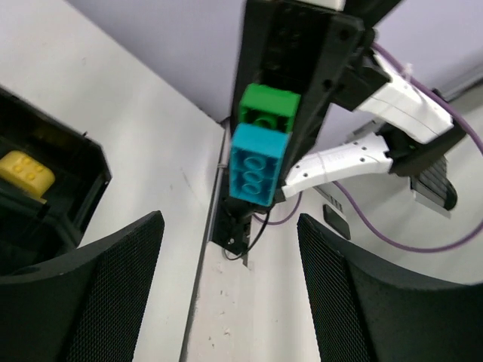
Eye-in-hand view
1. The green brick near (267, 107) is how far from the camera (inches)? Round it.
7 inches, roughly.
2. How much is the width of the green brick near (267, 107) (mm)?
Around 32 millimetres across.
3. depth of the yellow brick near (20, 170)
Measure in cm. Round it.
I'd say 35 centimetres.
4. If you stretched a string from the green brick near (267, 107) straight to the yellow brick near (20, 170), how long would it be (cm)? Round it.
34 centimetres or so.
